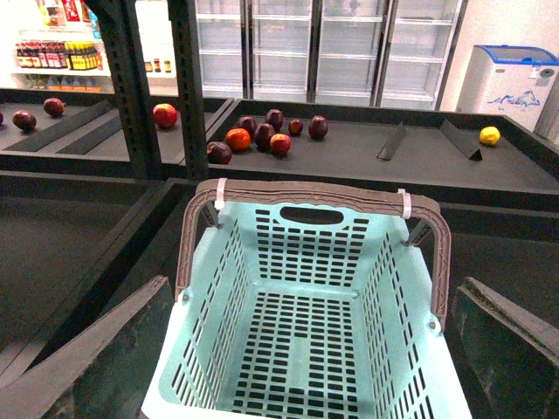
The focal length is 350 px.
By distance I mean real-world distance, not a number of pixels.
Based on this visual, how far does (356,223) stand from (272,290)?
0.203 metres

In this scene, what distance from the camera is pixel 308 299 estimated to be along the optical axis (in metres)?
0.635

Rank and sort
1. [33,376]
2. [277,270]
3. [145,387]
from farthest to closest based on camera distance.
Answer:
[277,270] → [145,387] → [33,376]

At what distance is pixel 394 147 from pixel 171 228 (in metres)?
0.889

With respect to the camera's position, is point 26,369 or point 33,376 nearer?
point 33,376

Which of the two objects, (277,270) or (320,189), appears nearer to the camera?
(320,189)

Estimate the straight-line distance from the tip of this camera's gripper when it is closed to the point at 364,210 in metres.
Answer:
0.274

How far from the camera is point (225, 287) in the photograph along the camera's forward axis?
51.2 cm

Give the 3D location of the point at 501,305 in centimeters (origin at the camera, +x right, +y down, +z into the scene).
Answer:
(5.5, 2.3, 8.6)

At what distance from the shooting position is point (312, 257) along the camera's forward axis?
2.046ft

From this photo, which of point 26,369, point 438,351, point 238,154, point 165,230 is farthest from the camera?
point 238,154

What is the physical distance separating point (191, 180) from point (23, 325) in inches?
18.89

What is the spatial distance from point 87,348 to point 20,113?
1.635 m

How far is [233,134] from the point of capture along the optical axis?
124.9cm

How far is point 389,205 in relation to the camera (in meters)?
0.360

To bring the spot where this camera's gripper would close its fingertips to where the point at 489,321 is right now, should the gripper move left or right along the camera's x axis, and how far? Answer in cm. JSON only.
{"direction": "right", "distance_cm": 4.3}

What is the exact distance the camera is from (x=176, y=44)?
2.410 feet

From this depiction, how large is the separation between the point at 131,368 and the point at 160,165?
0.944m

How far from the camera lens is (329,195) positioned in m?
0.364

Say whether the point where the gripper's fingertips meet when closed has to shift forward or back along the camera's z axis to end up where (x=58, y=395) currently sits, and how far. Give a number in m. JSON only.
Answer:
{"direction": "back", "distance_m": 0.044}

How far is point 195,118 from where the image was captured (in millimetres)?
826

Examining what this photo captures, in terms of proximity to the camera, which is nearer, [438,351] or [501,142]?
[438,351]

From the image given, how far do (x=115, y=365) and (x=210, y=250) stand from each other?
387 mm

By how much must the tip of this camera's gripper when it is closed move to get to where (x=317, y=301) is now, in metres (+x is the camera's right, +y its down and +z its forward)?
(0.060, 0.140, 0.530)

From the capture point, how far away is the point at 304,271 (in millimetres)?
640

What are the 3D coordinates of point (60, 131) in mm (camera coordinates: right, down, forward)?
(-856, -319, 1350)

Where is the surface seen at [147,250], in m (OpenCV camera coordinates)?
(-0.281, 0.079, 0.740)
